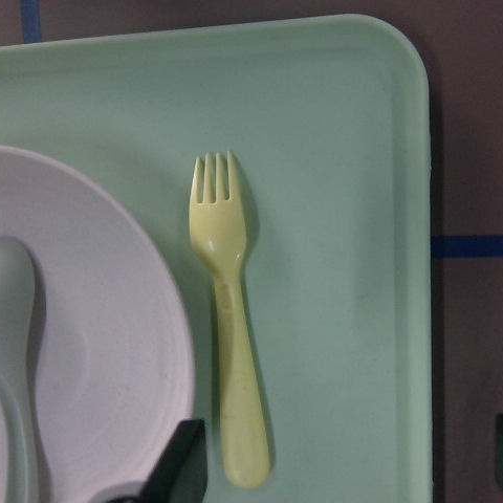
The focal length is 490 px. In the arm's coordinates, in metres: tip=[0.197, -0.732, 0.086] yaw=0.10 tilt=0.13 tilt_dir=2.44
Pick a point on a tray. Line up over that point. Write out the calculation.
Tray: pixel (316, 102)
Going straight down, the gripper lands at: (351, 373)
Gap right in the image ≈ -0.012 m
Gap up in the image ≈ 0.125 m
Image right, in the arm's axes = (cos(yaw), sin(yaw)) = (cos(0.10), sin(0.10)) = (0.995, 0.100)
Image up, in the arm's axes = (-sin(yaw), cos(yaw)) = (-0.100, 0.995)
Move = gap right × image right + gap up × image up = -0.012 × (0.995, 0.100) + 0.125 × (-0.100, 0.995) = (-0.024, 0.123) m
Goal = tip + move = (0.197, -0.732) + (-0.024, 0.123) = (0.173, -0.609) m
Length of the move = √((-0.024)² + 0.123²) = 0.125 m
Already lined up (within 0.02 m)? 0.125 ≥ 0.02, so no
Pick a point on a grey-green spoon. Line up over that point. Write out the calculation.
Grey-green spoon: pixel (2, 264)
Going straight down, the gripper lands at: (351, 373)
Gap right in the image ≈ -0.162 m
Gap up in the image ≈ 0.055 m
Image right, in the arm's axes = (cos(yaw), sin(yaw)) = (cos(0.10), sin(0.10)) = (0.995, 0.100)
Image up, in the arm's axes = (-sin(yaw), cos(yaw)) = (-0.100, 0.995)
Move = gap right × image right + gap up × image up = -0.162 × (0.995, 0.100) + 0.055 × (-0.100, 0.995) = (-0.167, 0.039) m
Goal = tip + move = (0.197, -0.732) + (-0.167, 0.039) = (0.030, -0.693) m
Length of the move = √((-0.167)² + 0.039²) = 0.171 m
Already lined up (within 0.02 m)? 0.171 ≥ 0.02, so no
